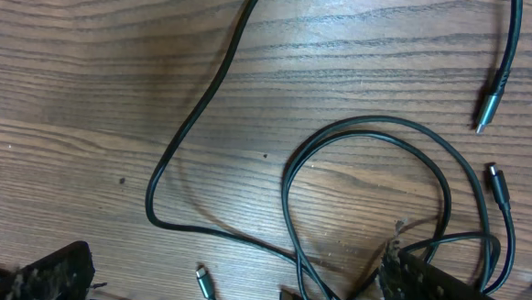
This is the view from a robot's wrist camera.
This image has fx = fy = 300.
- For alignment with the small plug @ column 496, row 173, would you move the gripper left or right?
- That's right.
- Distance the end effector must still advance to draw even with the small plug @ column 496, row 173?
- Roughly 0.118 m ahead of the tips.
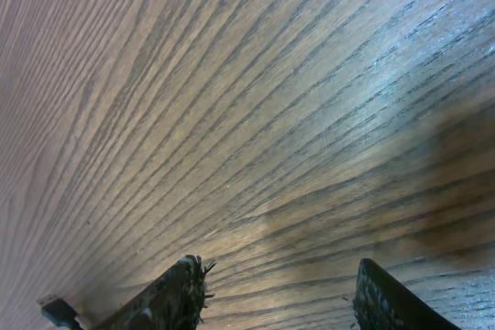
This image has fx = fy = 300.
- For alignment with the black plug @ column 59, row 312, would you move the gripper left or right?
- That's left.
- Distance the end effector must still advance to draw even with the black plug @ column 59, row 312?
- Roughly 0.101 m ahead of the tips.
